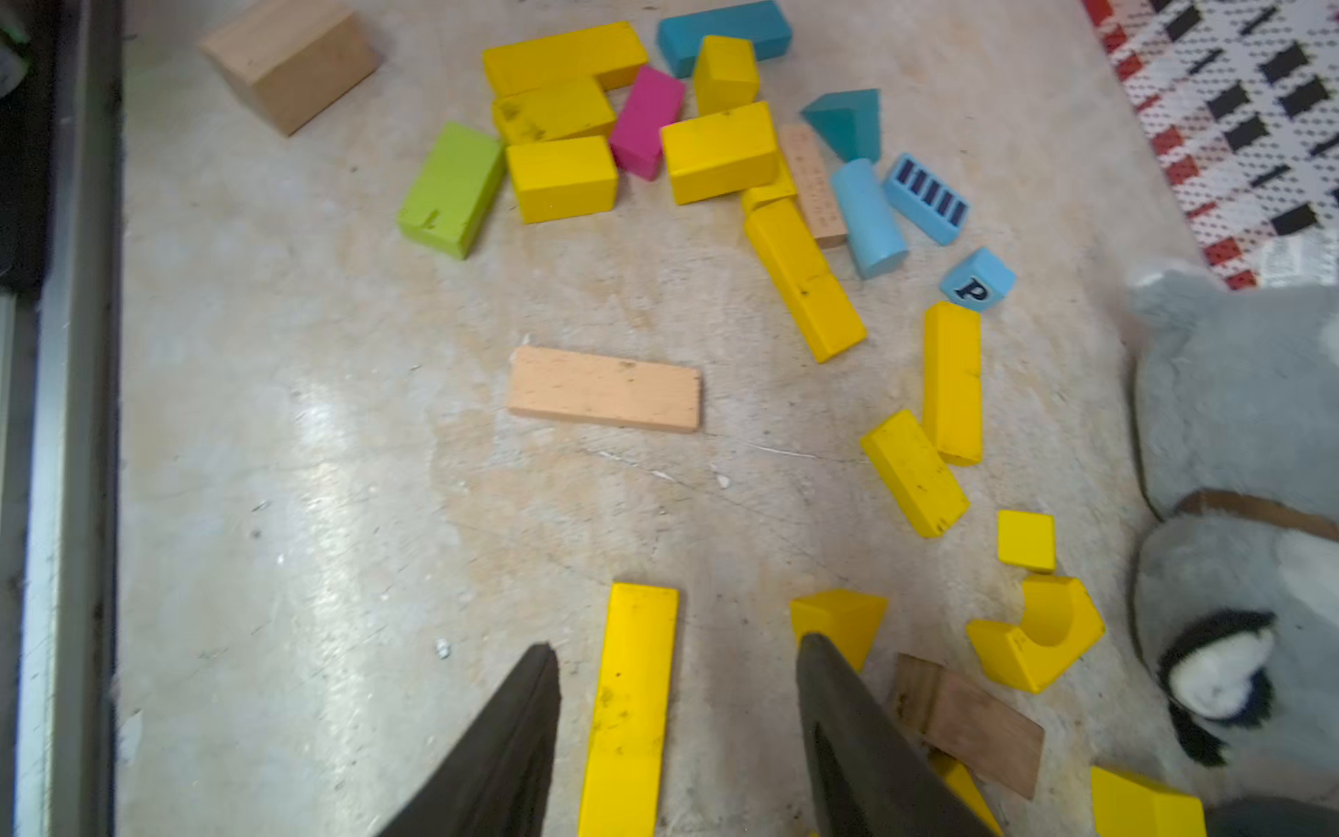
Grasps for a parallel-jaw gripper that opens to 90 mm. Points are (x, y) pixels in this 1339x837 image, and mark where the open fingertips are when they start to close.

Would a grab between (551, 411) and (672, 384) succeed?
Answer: No

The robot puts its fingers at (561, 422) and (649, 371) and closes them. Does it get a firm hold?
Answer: No

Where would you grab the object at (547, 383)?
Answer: [[602, 449], [610, 345]]

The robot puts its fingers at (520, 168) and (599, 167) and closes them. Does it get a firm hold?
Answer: No

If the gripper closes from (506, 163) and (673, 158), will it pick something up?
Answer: No

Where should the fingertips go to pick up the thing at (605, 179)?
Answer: [[550, 134], [574, 216]]

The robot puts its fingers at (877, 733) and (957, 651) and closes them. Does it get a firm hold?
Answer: Yes

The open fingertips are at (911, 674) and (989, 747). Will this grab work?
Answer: No

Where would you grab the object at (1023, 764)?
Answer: [[930, 806], [967, 636]]

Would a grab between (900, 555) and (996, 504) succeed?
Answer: No

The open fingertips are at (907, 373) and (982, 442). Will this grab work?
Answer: Yes

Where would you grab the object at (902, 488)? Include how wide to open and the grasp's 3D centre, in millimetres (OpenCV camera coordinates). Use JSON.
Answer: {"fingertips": [[904, 387], [985, 455]], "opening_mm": 63, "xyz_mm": [162, 5, 280]}

